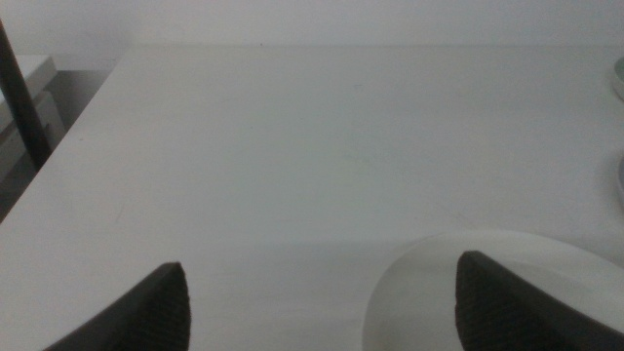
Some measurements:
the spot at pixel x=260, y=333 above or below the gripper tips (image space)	below
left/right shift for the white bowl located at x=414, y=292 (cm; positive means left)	-6.1
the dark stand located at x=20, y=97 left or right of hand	left
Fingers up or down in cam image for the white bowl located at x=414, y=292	down
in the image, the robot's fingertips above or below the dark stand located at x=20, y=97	below
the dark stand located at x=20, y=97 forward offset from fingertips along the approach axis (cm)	27.5
